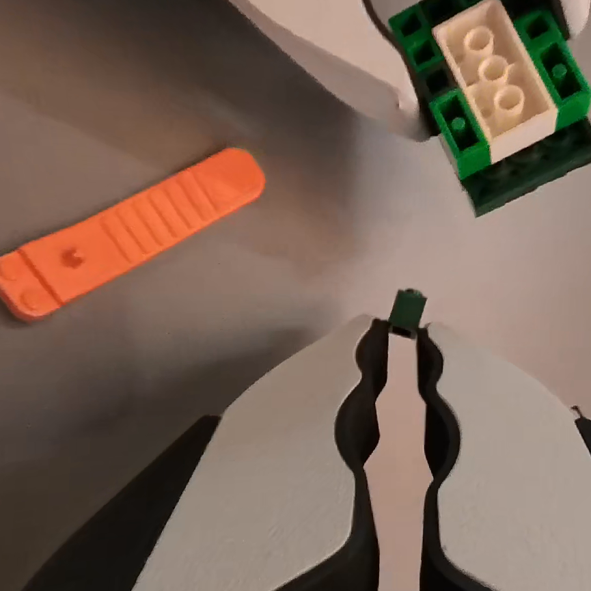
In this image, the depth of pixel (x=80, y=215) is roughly 16.3 cm.
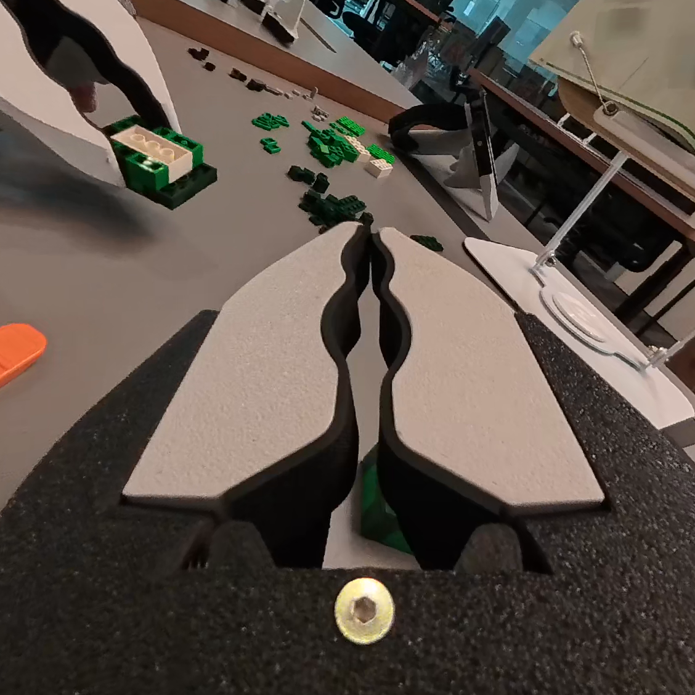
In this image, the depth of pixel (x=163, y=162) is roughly 21.5 cm.
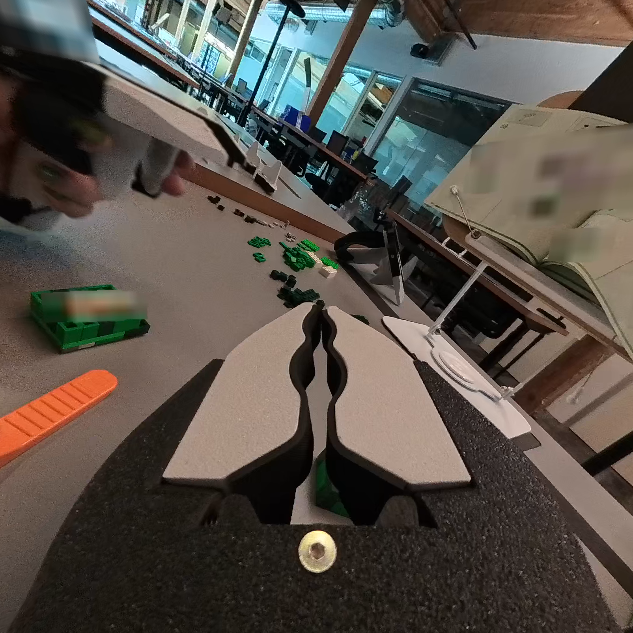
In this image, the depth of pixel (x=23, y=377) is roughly 14.7 cm.
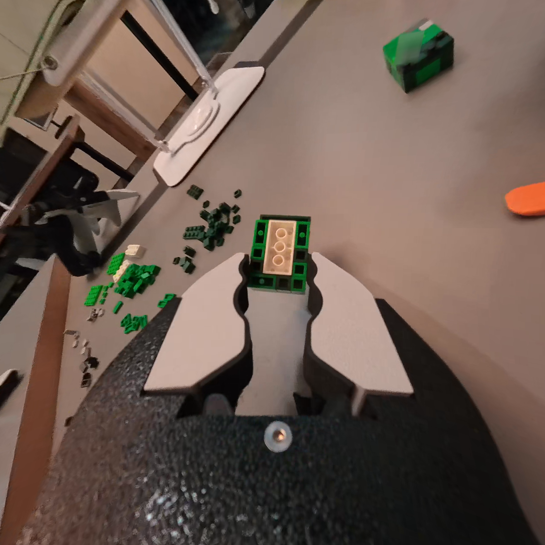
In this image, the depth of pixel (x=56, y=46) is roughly 25.4 cm.
